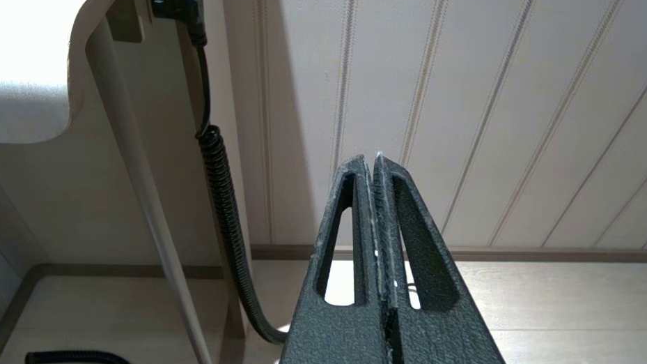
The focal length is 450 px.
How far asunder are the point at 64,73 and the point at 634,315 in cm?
114.4

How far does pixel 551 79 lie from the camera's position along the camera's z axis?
69.2cm

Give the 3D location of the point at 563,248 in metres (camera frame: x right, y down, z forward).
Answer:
(0.577, 0.160, 1.059)

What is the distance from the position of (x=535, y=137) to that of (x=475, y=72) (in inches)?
7.82

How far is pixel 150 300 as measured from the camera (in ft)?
3.25

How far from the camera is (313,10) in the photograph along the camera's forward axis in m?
0.60

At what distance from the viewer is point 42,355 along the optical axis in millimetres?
875

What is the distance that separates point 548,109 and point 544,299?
1.553 ft

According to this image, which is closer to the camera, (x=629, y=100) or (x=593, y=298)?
(x=629, y=100)

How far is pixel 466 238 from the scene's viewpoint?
1.03 metres

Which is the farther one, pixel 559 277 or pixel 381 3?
pixel 559 277

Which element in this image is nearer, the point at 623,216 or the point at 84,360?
the point at 84,360

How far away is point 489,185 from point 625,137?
0.807ft

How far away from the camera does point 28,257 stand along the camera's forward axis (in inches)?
39.54

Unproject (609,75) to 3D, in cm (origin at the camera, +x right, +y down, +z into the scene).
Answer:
(44.9, -16.6, 69.2)

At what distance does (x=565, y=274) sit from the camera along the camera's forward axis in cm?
102.6

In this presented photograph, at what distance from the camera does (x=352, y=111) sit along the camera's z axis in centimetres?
73.5
